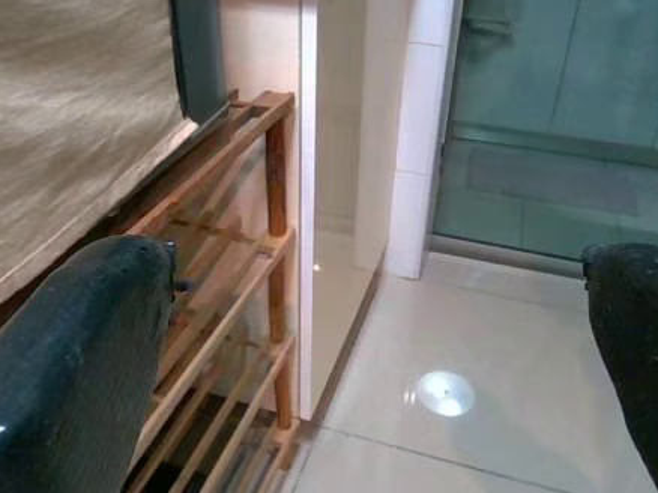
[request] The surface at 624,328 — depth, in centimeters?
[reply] 8.9 centimeters.
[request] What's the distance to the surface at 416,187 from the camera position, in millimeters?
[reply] 1181 millimeters.
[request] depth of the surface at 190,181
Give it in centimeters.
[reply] 49.8 centimeters.
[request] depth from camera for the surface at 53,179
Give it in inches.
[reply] 13.8 inches.
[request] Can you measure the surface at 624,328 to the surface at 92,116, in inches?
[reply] 14.1 inches.
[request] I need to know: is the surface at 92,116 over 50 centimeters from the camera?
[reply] Nope.
